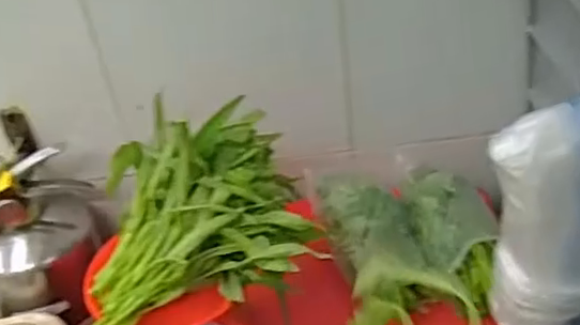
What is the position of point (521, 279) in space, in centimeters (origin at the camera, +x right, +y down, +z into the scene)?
(20.1, 10.2, 58.3)

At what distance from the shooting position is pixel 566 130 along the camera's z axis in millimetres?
511

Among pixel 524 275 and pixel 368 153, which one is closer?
pixel 524 275

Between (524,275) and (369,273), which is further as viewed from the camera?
(524,275)

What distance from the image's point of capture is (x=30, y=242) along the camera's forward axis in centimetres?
92.5

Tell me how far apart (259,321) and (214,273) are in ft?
0.47

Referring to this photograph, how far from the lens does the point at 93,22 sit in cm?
82.9

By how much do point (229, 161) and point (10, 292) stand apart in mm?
401

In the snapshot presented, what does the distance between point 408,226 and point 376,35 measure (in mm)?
277

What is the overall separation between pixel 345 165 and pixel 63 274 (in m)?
0.42

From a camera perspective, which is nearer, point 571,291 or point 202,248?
point 571,291

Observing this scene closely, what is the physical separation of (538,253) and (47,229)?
664 mm

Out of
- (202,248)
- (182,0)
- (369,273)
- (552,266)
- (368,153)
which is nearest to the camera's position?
(369,273)

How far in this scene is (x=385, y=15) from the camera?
3.040 ft

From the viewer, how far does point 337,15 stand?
2.714ft

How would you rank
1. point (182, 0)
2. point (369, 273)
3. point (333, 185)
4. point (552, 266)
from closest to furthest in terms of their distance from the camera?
point (369, 273)
point (552, 266)
point (182, 0)
point (333, 185)

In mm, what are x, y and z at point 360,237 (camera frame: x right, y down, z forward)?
(84, 90, 808)

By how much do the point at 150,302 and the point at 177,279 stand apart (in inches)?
1.39

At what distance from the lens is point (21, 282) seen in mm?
892

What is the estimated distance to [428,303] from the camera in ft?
2.59

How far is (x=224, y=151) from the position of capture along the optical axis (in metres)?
0.69

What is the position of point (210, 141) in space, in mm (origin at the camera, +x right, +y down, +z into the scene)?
(-81, -21, 690)

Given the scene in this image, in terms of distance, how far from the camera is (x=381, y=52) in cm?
94.9
